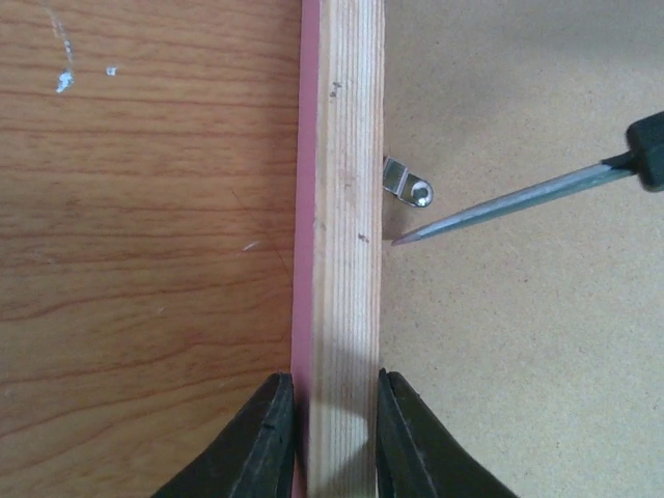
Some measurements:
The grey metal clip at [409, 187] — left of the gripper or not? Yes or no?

no

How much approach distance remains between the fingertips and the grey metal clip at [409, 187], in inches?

roughly 1.2 inches

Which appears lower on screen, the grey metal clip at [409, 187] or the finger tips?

the finger tips

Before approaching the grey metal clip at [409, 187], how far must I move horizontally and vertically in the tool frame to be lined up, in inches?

right: 0.8 inches, up: 1.7 inches

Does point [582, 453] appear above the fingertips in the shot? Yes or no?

no

